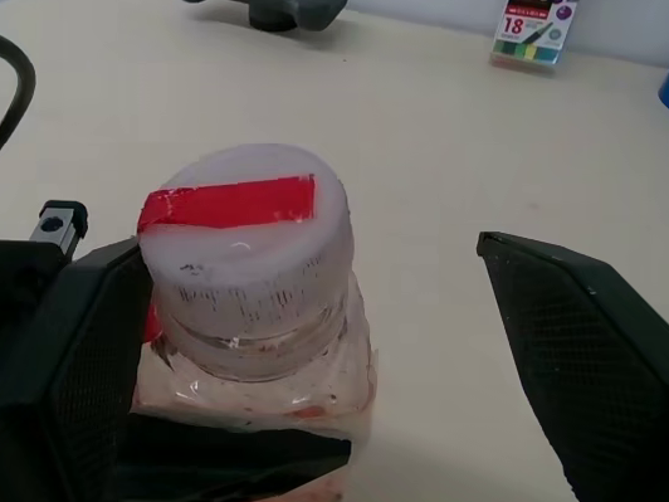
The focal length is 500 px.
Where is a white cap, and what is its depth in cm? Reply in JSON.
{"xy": [250, 297], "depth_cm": 8.0}
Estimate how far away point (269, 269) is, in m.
0.08
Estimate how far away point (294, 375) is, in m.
0.10
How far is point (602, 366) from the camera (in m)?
0.07
